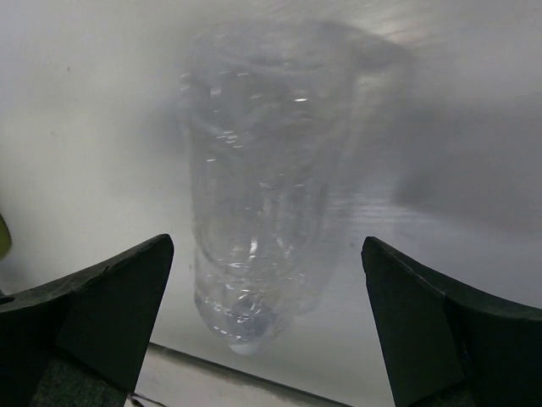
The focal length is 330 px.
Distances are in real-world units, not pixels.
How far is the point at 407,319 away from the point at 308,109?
0.11m

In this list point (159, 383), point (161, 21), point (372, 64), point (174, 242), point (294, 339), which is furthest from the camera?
point (159, 383)

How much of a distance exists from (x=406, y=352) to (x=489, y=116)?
3.74 inches

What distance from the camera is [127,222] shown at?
11.41 inches

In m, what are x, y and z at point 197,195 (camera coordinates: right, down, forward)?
(-0.056, -0.004, 0.229)

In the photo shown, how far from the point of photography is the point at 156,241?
5.31 inches

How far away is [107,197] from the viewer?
0.954 ft

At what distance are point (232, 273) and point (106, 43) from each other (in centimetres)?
17.8

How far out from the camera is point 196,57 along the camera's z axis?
0.18 metres

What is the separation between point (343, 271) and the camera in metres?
0.19

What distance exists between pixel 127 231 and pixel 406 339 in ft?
0.86

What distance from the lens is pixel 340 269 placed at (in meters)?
0.19

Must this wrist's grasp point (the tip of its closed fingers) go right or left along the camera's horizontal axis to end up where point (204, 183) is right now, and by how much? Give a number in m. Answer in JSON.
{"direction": "left", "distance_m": 0.043}

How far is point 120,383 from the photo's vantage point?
0.341 feet

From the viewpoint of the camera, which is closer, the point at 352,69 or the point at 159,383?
the point at 352,69

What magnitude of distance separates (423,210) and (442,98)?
51mm

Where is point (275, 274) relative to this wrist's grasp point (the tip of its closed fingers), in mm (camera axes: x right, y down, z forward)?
(4, 30, 72)

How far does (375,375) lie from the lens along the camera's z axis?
0.709ft

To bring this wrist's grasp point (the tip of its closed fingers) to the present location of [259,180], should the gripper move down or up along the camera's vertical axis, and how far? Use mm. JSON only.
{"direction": "up", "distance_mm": 31}

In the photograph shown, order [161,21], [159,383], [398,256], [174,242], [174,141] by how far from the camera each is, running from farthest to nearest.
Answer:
1. [159,383]
2. [174,242]
3. [174,141]
4. [161,21]
5. [398,256]

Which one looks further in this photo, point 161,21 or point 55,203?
point 55,203

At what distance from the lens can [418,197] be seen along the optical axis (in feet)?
0.51

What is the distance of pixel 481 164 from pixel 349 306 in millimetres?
111

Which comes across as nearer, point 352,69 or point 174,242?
point 352,69

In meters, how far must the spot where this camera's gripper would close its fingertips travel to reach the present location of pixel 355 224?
0.05

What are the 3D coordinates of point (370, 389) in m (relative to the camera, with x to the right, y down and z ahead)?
(0.063, 0.128, 0.224)

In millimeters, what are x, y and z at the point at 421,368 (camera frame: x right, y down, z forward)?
(38, 44, 87)
